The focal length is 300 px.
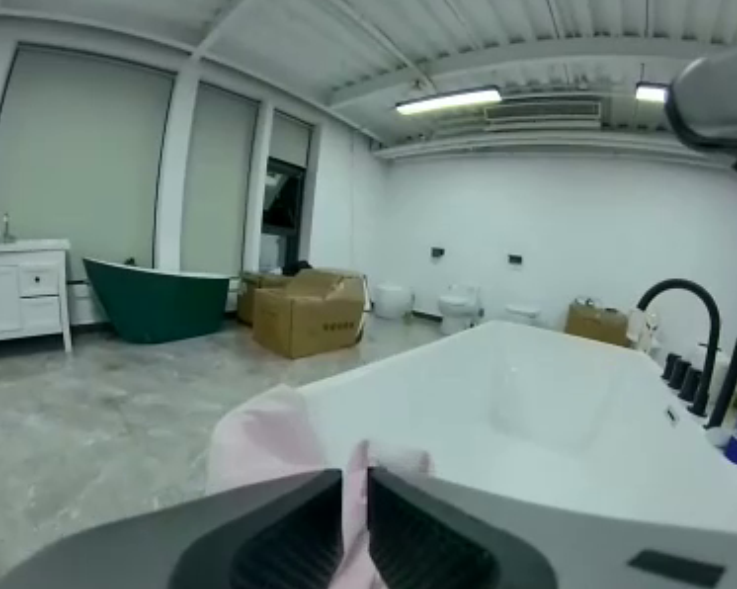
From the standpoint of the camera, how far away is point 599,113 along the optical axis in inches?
95.39

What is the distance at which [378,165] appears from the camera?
15.306ft

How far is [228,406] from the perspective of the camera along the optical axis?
134.5 centimetres

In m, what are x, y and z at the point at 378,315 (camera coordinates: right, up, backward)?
(0.143, -0.292, -4.235)

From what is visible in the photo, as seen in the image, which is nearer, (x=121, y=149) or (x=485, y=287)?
(x=121, y=149)

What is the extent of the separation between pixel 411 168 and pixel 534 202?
190.9 centimetres

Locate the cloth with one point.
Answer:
(259, 427)

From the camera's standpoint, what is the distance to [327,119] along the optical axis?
375.6 centimetres

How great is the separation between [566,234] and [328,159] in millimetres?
3177

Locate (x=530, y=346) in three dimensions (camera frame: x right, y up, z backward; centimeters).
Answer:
(74.2, -22.7, -126.4)

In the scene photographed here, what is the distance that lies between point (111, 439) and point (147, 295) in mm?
1307

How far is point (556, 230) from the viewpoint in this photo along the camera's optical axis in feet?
11.15

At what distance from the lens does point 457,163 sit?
412.2 cm

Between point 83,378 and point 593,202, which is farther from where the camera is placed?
point 593,202

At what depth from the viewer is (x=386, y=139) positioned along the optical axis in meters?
4.38

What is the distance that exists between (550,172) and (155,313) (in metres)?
4.49

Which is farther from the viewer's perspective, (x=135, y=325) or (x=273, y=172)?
(x=273, y=172)

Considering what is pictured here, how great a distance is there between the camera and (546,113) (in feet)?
8.98
